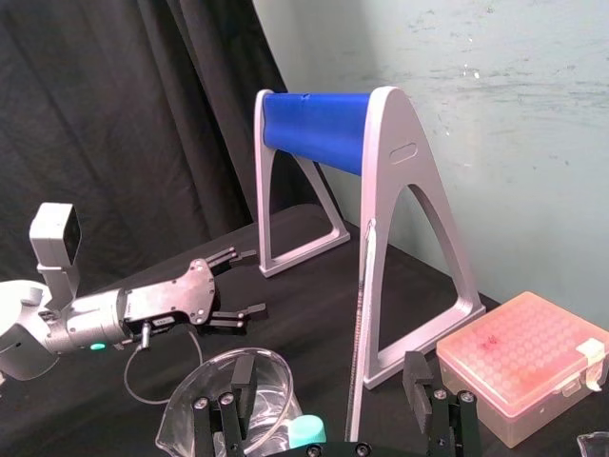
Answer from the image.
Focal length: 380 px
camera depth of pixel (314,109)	15.3 inches
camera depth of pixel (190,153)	41.4 inches
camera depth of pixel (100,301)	15.3 inches
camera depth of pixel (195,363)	18.8 inches
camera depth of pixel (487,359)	12.3 inches
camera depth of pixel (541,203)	25.0 inches
